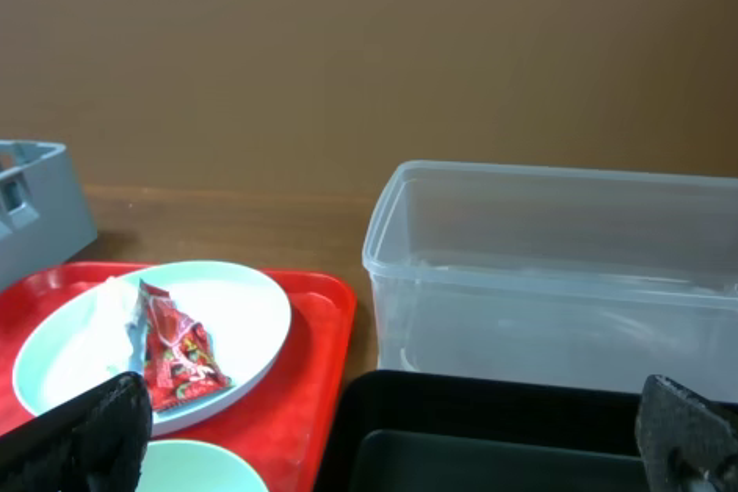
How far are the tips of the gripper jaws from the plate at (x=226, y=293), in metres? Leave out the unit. 0.362
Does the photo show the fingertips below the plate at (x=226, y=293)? Yes
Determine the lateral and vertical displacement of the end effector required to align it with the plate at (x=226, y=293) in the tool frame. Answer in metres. left by 0.142; down by 0.168
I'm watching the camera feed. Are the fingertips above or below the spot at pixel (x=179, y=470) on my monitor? Above
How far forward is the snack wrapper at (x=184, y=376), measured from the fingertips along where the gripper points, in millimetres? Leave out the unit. 190
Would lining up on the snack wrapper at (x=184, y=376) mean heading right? No
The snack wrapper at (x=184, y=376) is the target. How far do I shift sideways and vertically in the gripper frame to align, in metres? left by 0.141; down by 0.169
